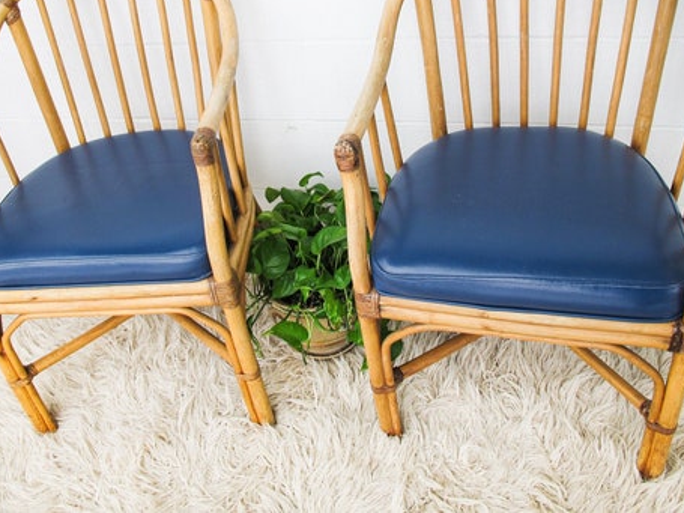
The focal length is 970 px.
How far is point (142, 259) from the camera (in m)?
1.52
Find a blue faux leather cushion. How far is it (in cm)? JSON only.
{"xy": [534, 227], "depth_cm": 142.1}
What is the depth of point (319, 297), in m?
1.77
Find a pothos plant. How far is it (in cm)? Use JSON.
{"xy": [304, 262], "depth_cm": 174.6}
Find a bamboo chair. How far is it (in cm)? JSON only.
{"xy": [543, 155], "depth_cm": 157.4}
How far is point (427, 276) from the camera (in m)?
1.42
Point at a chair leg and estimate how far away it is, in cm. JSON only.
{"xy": [665, 418], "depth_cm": 147.3}
